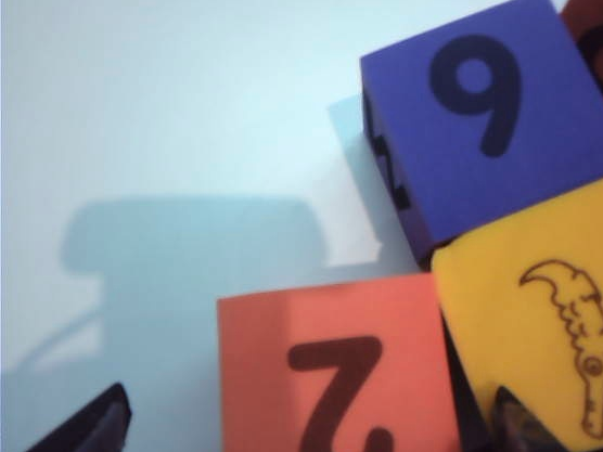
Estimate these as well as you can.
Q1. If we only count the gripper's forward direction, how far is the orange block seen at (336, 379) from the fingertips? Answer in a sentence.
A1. The forward offset of the orange block seen at (336, 379) from the gripper's fingertips along the tool axis is 1.0 cm.

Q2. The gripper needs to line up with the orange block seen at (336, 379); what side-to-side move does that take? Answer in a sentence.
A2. Measured left/right from the fingertips, the orange block seen at (336, 379) sits 0.5 cm right.

